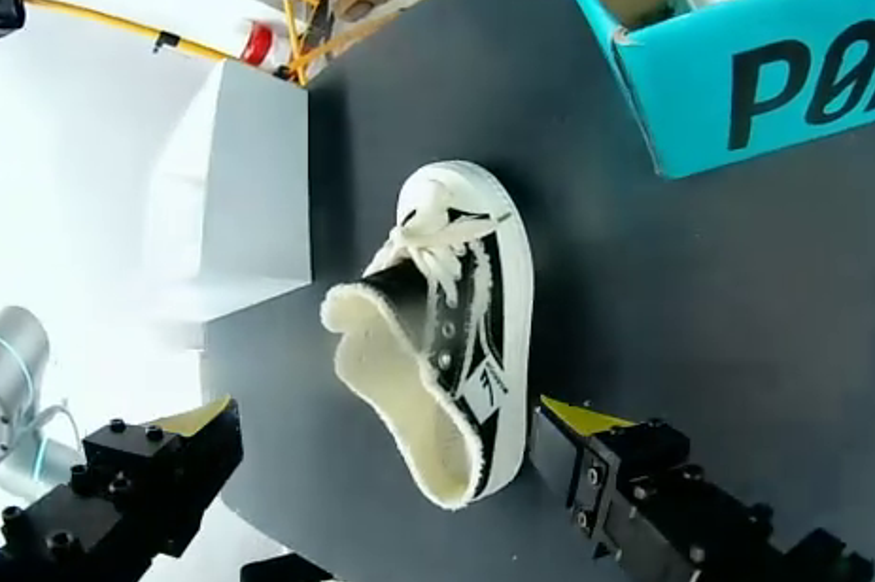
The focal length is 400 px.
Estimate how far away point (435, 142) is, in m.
0.360
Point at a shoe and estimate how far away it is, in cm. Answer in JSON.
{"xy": [445, 316], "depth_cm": 22.7}
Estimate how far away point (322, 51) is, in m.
1.542
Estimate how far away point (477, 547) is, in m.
0.271
